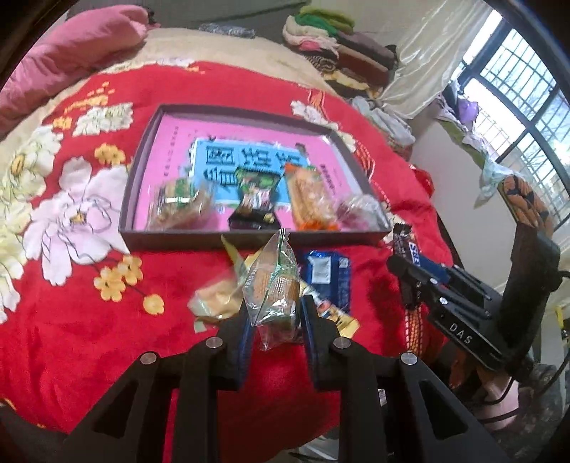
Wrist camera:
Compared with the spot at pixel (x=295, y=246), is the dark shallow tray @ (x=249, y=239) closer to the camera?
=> Yes
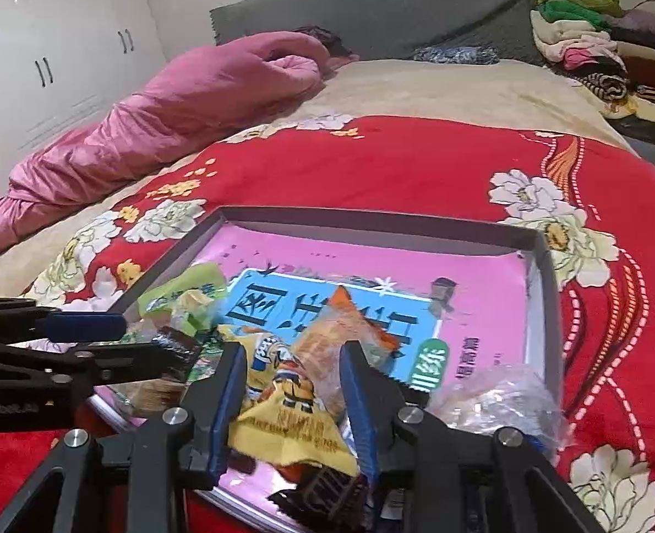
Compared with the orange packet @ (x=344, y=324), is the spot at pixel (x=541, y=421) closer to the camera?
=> Yes
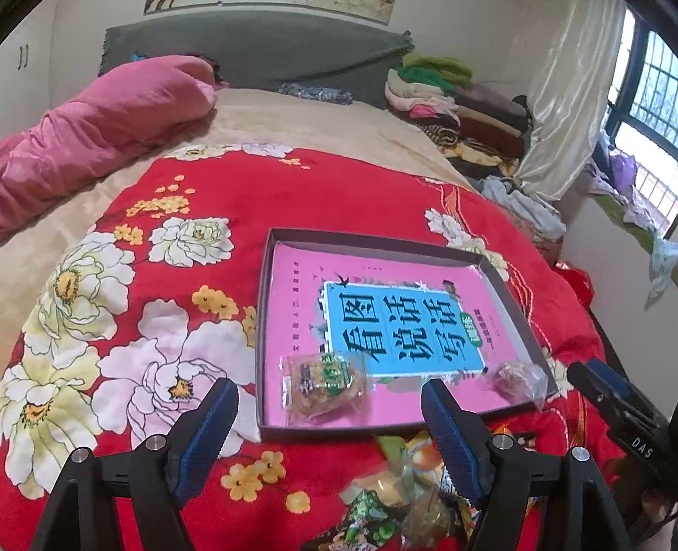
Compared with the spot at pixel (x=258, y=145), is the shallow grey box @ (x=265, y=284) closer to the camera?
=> Yes
